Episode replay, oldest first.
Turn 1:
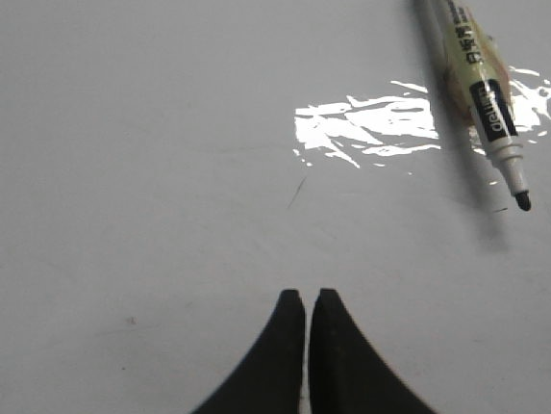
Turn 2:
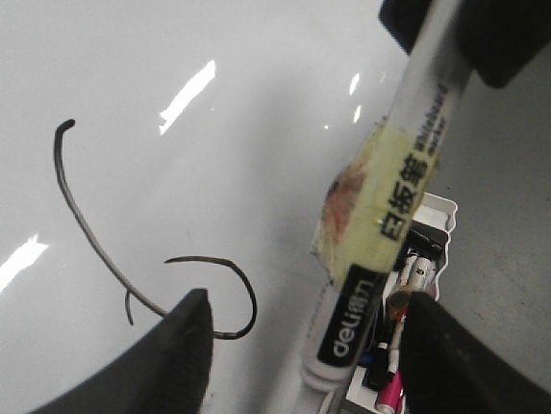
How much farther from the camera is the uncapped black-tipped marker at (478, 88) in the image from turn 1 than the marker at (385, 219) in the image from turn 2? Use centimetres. 10.1
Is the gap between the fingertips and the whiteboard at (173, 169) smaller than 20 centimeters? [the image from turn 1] yes
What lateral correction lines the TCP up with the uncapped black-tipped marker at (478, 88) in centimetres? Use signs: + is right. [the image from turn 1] +7.7
